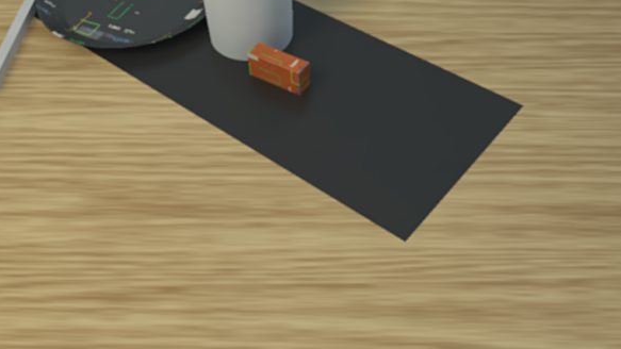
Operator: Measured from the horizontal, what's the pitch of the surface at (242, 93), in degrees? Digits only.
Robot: 0
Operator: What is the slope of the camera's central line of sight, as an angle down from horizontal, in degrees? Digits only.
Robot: 49
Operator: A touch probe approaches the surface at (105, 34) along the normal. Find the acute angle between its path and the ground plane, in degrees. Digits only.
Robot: 90
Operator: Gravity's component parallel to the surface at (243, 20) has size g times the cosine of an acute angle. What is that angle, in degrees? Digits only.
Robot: 1
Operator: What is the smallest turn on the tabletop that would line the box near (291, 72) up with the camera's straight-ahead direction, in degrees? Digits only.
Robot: 56
